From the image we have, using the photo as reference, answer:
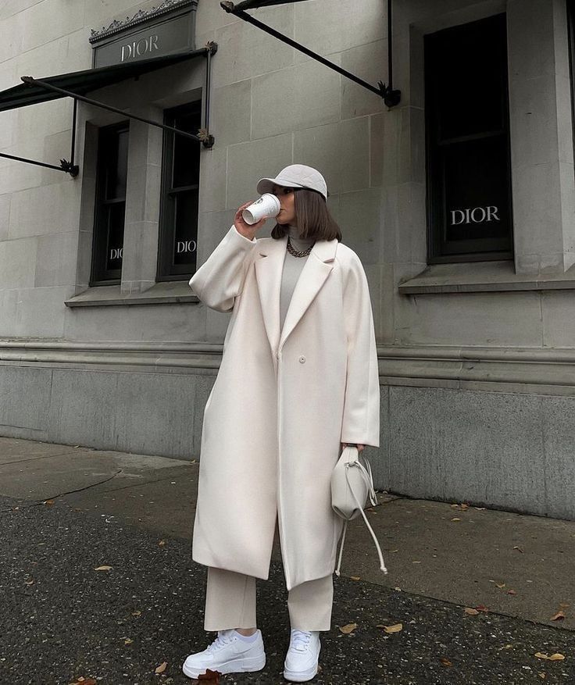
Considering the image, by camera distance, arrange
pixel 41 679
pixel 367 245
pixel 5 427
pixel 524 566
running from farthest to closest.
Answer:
pixel 5 427 > pixel 367 245 > pixel 524 566 > pixel 41 679

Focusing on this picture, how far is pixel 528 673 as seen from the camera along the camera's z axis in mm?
2352

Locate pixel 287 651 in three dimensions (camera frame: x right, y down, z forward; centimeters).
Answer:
(0, 130, 248)

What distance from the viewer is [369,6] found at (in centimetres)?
587

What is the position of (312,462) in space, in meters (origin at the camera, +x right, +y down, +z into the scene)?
(0.10, 0.46, 2.29)

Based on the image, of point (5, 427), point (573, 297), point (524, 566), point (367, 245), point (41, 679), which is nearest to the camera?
point (41, 679)

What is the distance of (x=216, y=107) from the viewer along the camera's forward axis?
7.05 metres

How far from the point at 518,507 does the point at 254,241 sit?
11.0 feet

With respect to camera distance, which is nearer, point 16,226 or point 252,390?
point 252,390

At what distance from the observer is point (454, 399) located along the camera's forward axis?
5.02 m

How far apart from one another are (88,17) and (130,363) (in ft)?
16.6

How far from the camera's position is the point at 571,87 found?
16.5 ft

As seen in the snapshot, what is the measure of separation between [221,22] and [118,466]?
533cm

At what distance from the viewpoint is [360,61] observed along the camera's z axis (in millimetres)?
5895

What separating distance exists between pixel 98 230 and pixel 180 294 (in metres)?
2.23

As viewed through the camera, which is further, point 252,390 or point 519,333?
point 519,333

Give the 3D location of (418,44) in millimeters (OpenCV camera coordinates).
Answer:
(1276, -2903, 5770)

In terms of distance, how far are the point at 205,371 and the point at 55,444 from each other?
2.71 meters

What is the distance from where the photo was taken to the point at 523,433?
4664mm

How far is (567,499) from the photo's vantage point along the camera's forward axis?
4.46 meters

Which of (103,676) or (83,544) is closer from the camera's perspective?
(103,676)

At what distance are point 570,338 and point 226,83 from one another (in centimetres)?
481

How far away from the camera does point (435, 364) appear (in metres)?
5.19
